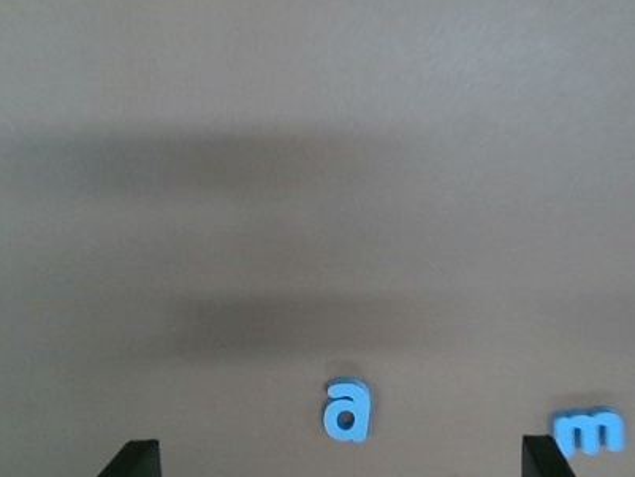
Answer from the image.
**Question:** Would the blue letter @ <349, 409> make it through a 2 inches-wide passage?
**Answer:** Yes

